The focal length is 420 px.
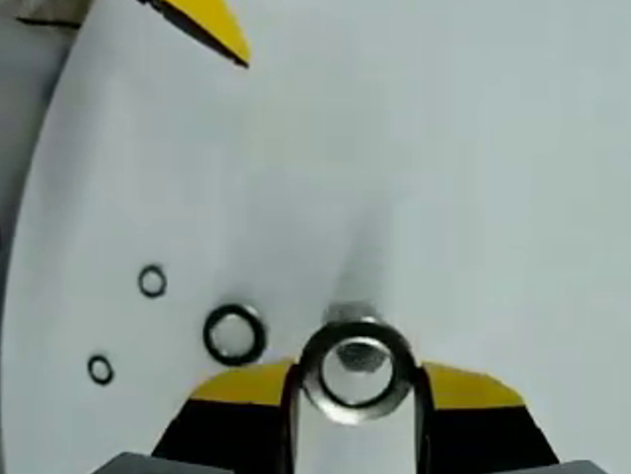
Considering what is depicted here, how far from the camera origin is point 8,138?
0.738 ft

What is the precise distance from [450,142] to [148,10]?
0.215 meters

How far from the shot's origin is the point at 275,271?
0.223 m

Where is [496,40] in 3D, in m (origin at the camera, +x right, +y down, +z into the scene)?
(0.116, -0.123, 0.230)

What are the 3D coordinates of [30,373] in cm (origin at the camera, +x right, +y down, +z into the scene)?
(-18.7, 9.6, 22.2)

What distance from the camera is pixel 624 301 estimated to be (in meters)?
0.215

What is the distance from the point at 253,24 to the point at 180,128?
0.079 metres

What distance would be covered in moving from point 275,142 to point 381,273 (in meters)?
0.092

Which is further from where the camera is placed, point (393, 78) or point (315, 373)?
point (393, 78)

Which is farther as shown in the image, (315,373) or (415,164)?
(415,164)

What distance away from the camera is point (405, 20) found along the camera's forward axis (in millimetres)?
233

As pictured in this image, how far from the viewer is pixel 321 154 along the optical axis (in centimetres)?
22.7

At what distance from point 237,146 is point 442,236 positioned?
12.3 cm

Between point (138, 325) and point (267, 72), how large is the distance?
16.4cm

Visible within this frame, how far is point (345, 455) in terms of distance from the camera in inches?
8.44

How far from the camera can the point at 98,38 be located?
23.8 centimetres

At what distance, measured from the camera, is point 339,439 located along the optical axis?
21.5cm

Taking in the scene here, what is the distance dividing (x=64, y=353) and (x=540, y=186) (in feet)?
1.003

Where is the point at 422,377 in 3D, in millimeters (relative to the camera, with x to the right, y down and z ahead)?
(29, 39, 110)

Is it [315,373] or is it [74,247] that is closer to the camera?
[315,373]

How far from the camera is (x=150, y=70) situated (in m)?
0.235
